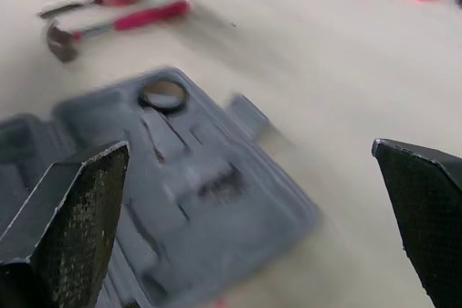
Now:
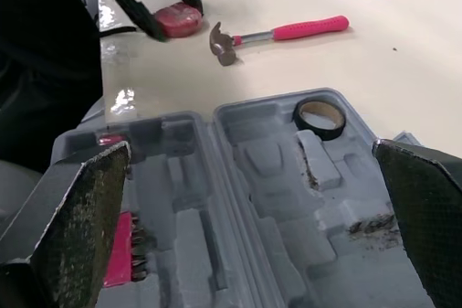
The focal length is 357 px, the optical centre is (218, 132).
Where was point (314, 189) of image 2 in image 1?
[161, 163]
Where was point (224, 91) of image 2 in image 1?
[62, 88]
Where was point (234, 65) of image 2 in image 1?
[75, 60]
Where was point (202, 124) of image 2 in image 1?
[39, 125]
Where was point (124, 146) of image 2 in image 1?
on the gripper
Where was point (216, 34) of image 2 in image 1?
[54, 32]
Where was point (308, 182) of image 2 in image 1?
[155, 158]
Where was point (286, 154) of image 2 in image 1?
[132, 136]
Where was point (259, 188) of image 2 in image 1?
hidden
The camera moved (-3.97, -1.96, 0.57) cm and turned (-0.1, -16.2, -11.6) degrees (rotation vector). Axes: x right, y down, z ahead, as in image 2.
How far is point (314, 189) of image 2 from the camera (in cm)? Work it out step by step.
Match in image 1: (161, 163)
Lens distortion: small
With the camera's turn undone = (161, 163) rotated by (0.1, 16.2, 11.6) degrees = (257, 160)
Disparity in x = 257 − 314 = -57 px
Pixels from centre = 257 − 218 = 39 px
Depth = (focal length × move right − pixels from centre × move ahead) / disparity = (357 × (-3.97) − 39 × 0.57) / (-57) = (-1417.29 − 22.23) / (-57) = -1439.52 / (-57) = 25.3 cm
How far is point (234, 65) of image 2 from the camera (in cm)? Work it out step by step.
Match in image 1: (75, 60)
Lens distortion: small
With the camera's turn undone = (75, 60) rotated by (0.1, 16.2, 11.6) degrees = (198, 48)
Disparity in x = 198 − 234 = -36 px
Pixels from centre = 198 − 218 = -20 px
Depth = (focal length × move right − pixels from centre × move ahead) / disparity = (357 × (-3.97) − (-20) × 0.57) / (-36) = (-1417.29 − (-11.4)) / (-36) = -1405.89 / (-36) = 39.1 cm
